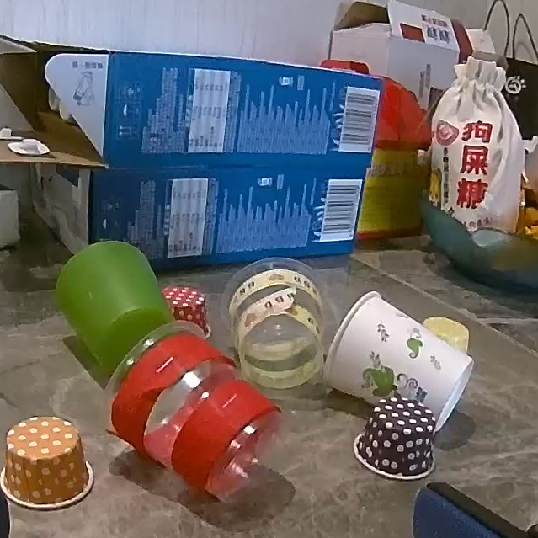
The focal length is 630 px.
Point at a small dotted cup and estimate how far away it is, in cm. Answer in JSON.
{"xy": [398, 437], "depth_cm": 33.2}
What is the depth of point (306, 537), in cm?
29.4
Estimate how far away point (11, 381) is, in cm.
40.2
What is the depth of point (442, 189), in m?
0.618
